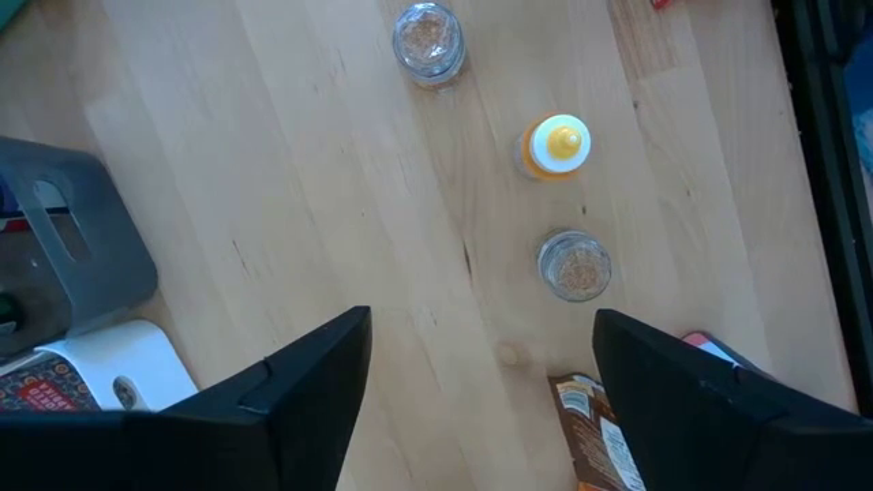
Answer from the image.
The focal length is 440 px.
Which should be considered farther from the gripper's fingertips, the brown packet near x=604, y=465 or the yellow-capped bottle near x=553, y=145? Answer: brown packet
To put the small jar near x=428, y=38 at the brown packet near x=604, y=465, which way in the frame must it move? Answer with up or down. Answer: down
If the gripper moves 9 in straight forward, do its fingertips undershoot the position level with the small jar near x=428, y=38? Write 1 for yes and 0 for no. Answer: 0
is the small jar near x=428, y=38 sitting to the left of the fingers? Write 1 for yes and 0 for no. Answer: 1
